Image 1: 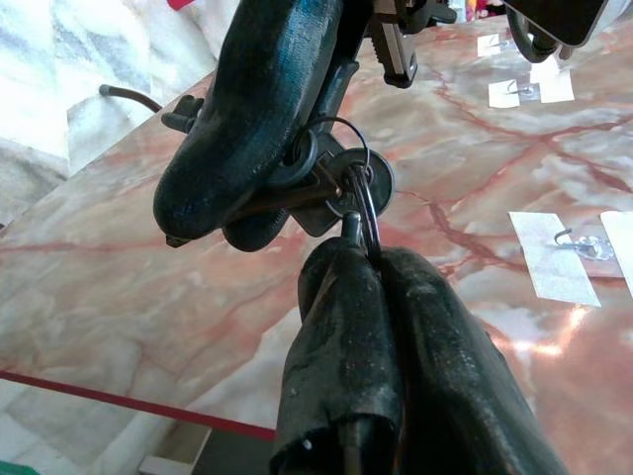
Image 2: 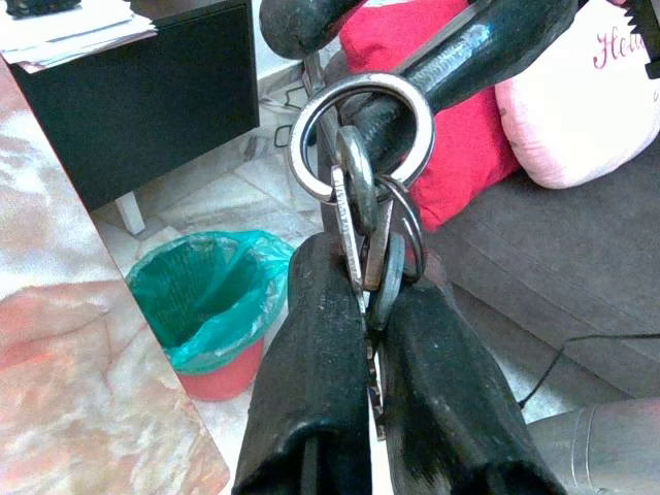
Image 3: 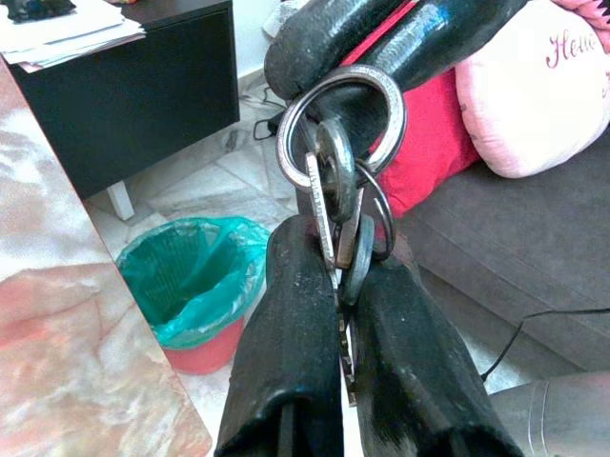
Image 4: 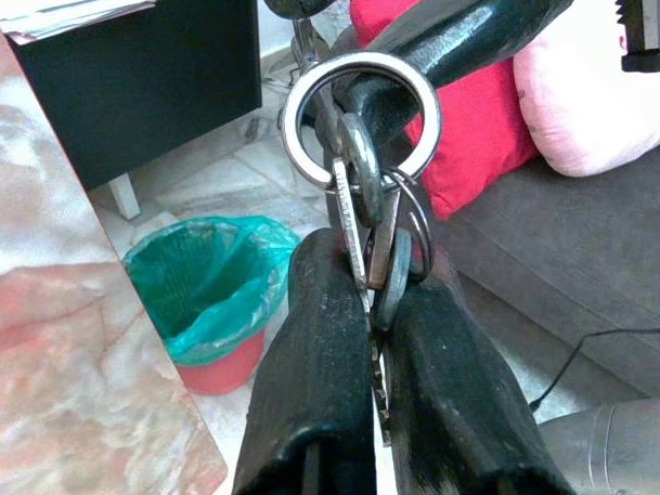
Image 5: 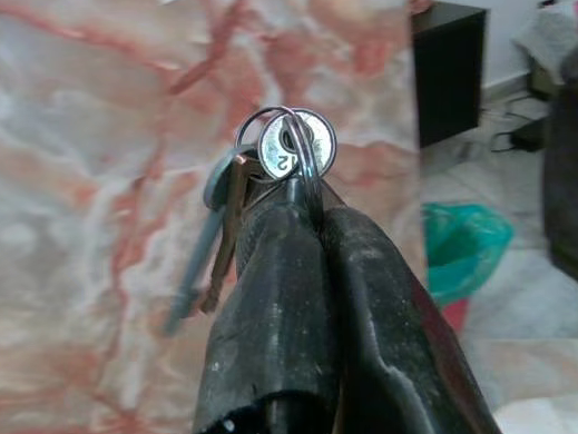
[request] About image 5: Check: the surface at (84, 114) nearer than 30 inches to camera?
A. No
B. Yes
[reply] B
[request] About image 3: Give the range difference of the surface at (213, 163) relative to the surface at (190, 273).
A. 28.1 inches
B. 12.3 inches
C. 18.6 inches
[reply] C
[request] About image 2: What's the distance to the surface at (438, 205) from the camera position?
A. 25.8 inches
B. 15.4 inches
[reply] A
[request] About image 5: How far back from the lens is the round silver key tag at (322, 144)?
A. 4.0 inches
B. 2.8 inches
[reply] A
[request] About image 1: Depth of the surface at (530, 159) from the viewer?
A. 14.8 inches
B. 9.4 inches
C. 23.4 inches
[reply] A
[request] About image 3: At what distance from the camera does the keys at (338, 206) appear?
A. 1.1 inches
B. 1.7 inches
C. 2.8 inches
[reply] C
